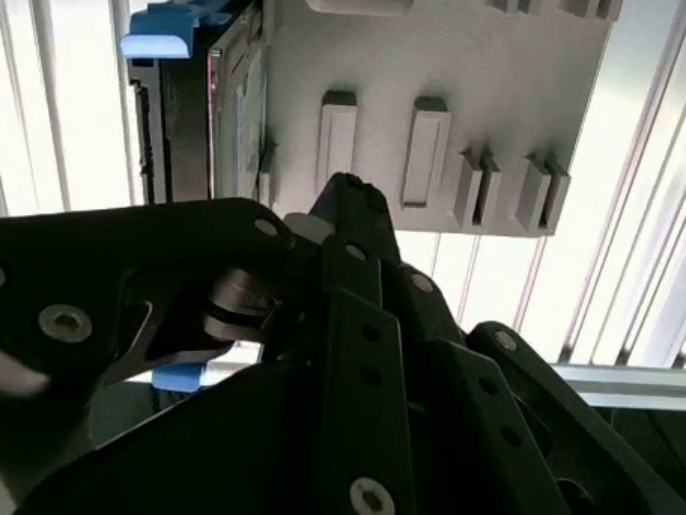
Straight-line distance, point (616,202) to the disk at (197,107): 27.1 cm.
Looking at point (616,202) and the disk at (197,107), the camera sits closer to the disk at (197,107).
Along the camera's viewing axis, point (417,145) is 31.1 cm out.
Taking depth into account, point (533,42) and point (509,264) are 13.0 cm apart.
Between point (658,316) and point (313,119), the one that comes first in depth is point (313,119).
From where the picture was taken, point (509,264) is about 36.6 cm away.
